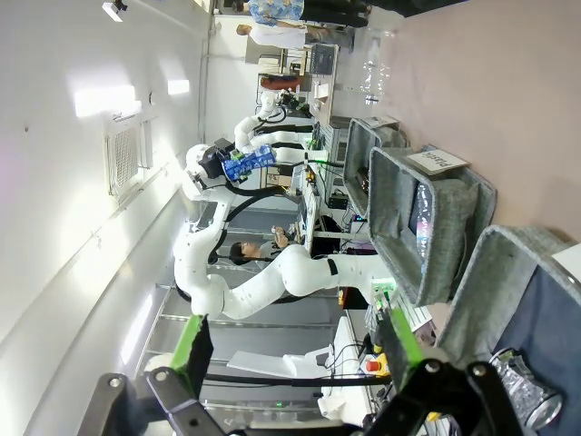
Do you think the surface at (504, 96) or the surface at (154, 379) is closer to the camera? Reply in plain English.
The surface at (154, 379) is in front.

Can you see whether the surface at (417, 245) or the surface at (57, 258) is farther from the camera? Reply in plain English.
The surface at (57, 258), I'd say.

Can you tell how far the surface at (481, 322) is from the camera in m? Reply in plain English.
0.400 m or so.

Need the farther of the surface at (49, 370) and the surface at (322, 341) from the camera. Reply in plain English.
The farther one is the surface at (322, 341).

